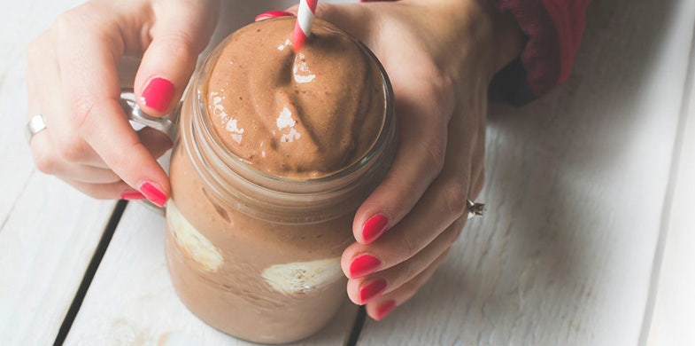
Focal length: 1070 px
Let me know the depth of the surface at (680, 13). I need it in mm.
596
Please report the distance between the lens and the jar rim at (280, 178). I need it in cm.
37.0
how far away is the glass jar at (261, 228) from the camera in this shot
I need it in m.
0.400
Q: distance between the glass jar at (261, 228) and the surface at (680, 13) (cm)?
31.4
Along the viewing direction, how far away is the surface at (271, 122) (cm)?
37.3
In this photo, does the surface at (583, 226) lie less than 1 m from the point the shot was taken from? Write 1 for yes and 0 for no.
1
